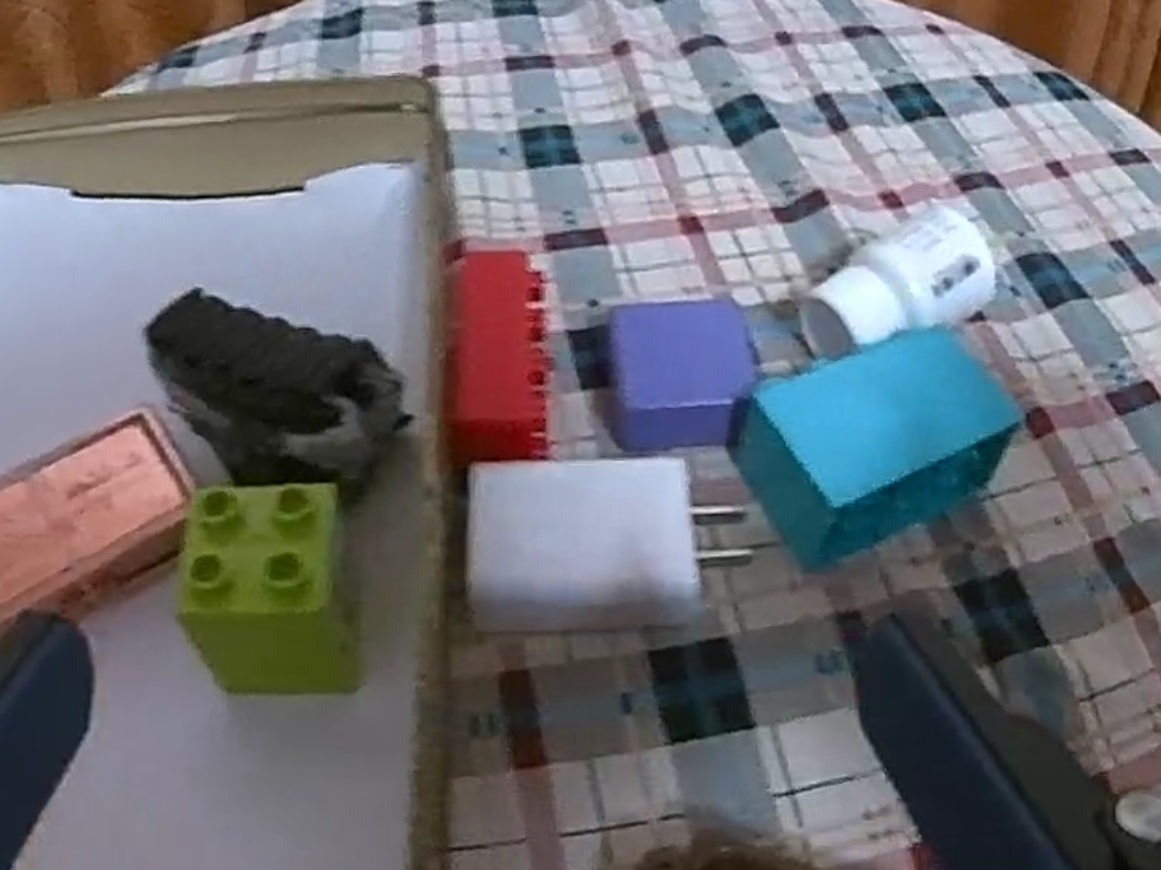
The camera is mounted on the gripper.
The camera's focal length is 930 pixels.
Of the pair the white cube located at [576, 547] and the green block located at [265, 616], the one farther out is the white cube.
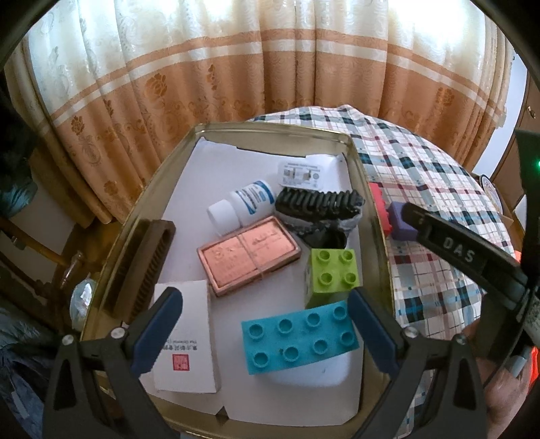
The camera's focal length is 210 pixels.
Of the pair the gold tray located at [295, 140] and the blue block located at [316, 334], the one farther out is the gold tray.
